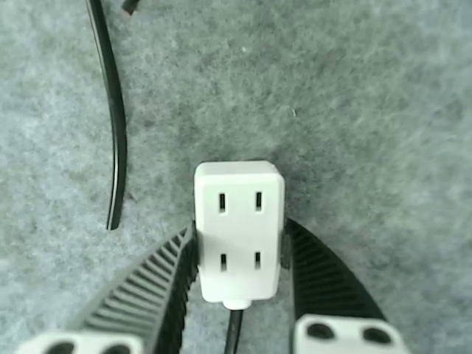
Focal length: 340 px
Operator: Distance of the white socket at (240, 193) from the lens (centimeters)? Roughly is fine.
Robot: ~10 centimeters
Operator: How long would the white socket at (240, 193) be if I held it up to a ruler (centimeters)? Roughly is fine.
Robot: ~5 centimeters
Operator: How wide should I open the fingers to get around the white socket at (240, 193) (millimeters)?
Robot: ~26 millimeters
